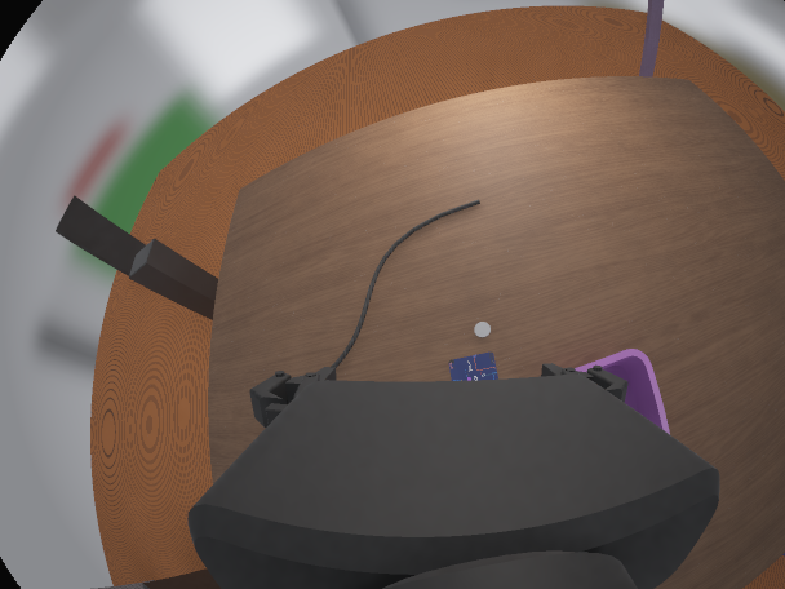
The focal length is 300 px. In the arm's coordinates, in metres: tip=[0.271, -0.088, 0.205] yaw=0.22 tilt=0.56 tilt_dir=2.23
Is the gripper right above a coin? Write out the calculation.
Coin: at (482, 330)
Where the gripper would land: (475, 402)
Gap right in the picture ≈ 0.012 m
Gap up in the picture ≈ 0.085 m
Picture right, in the arm's axes = (cos(yaw), sin(yaw)) = (cos(0.22), sin(0.22)) = (0.976, 0.218)
Picture up, in the arm's axes = (-sin(yaw), cos(yaw)) = (-0.218, 0.976)
Move = gap right · picture right + gap up · picture up = 0.012 · (0.976, 0.218) + 0.085 · (-0.218, 0.976) = (-0.007, 0.086) m
Target = tip + move = (0.271, -0.088) + (-0.007, 0.086) = (0.264, -0.002) m
Distance to move = √((-0.007)² + 0.086²) = 0.086 m
Lined up (within 0.02 m)? 0.086 ≥ 0.02, so no
